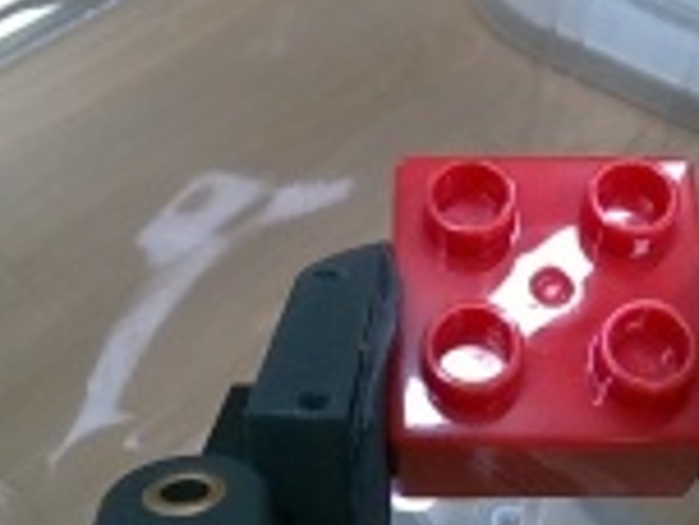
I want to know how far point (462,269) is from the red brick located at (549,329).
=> about 13 mm
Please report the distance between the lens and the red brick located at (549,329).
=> about 97 mm
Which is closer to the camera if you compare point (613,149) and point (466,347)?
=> point (466,347)
